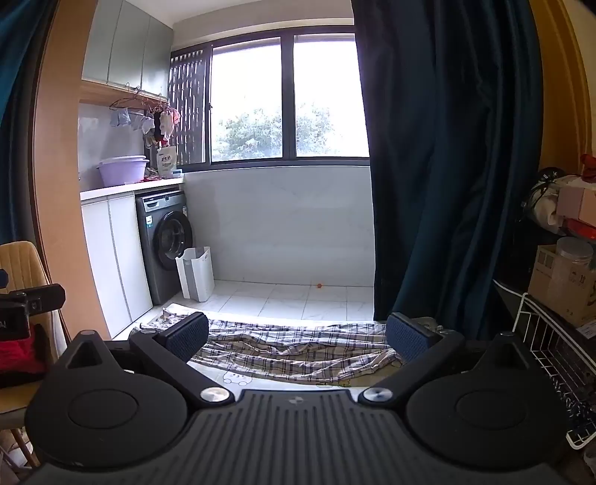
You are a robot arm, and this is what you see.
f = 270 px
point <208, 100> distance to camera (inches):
90.7
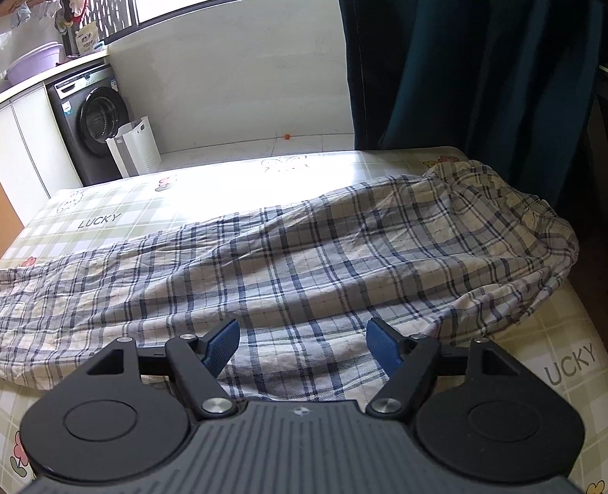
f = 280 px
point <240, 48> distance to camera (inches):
58.5
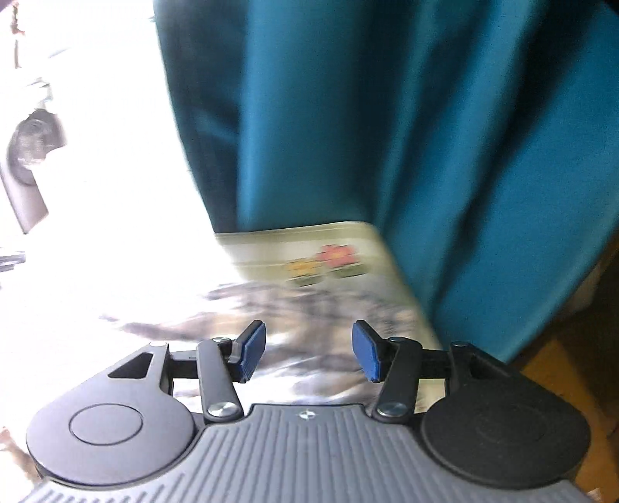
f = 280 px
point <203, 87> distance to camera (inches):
9.0
